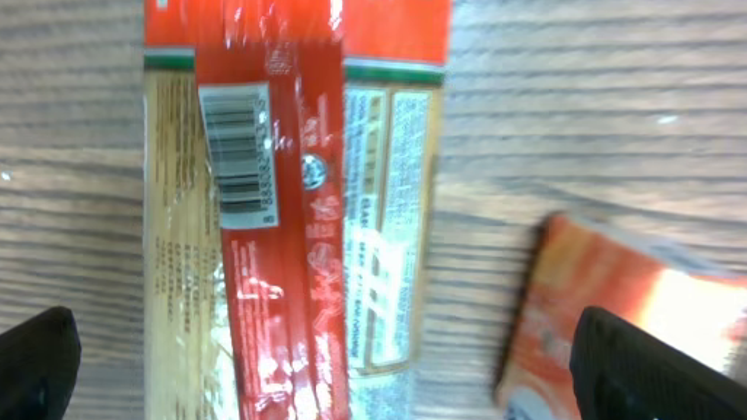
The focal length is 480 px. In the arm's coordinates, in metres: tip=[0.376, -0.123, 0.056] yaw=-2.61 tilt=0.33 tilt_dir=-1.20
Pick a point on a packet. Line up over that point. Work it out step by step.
Packet: at (605, 267)
Going straight down, the gripper lands at: (308, 295)
Offset right in the image ≈ 0.080 m
Offset up in the image ≈ 0.003 m
Image right, in the arm's axes = (cos(yaw), sin(yaw)) = (cos(-2.61), sin(-2.61)) = (-0.862, -0.507)
Image up, in the arm's axes = (-sin(yaw), cos(yaw)) = (0.507, -0.862)
Move = offset right × image right + offset up × image up = 0.080 × (-0.862, -0.507) + 0.003 × (0.507, -0.862) = (-0.067, -0.043) m
Goal = tip + move = (0.376, -0.123) + (-0.067, -0.043) = (0.309, -0.166) m
Distance to move = √((-0.067)² + (-0.043)²) = 0.080 m
Lined up before the move (within 0.02 m)? 0.080 ≥ 0.02, so no
